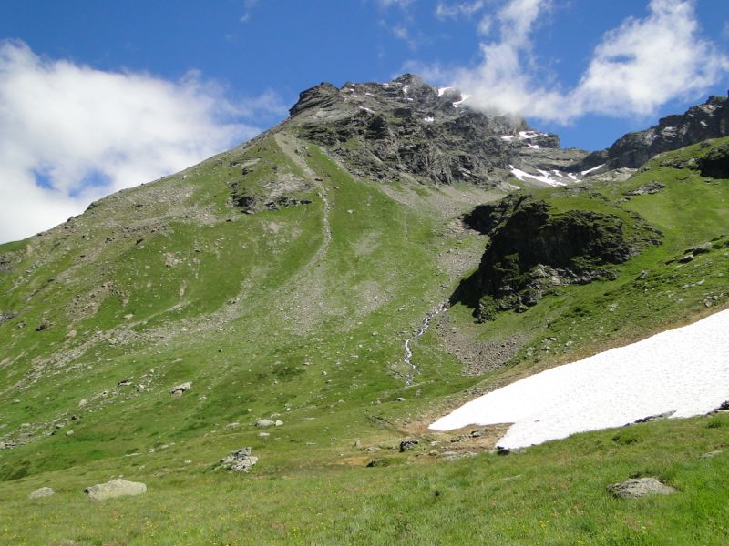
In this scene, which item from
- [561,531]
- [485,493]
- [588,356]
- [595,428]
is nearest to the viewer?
[561,531]

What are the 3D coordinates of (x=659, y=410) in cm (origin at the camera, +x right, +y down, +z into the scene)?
(1763, 826, 2639)

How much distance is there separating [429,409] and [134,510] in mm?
32879

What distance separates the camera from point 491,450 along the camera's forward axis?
28.6m

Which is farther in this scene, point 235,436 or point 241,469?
point 235,436

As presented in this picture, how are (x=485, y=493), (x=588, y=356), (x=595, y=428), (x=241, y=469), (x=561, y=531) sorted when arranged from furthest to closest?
(x=588, y=356) → (x=241, y=469) → (x=595, y=428) → (x=485, y=493) → (x=561, y=531)

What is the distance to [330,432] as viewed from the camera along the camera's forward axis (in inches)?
1907

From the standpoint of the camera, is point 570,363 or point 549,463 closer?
point 549,463

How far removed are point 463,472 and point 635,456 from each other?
825 centimetres

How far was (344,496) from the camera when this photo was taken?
22266 mm

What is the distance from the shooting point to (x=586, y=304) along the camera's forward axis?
63.4 m

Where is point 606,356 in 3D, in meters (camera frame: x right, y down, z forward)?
(22.74, 7.84, 41.47)

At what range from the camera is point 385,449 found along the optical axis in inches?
1500

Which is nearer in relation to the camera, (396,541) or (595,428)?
(396,541)

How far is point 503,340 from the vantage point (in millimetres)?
77750

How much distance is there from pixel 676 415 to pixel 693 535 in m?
16.0

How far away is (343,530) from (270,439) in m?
32.1

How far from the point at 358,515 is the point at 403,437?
83.3 ft

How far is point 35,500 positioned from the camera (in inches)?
1268

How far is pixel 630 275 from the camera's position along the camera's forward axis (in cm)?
7644

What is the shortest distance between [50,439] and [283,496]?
193 feet

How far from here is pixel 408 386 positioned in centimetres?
7138

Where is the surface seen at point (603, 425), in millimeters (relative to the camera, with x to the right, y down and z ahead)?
(14704, 9382, 27125)
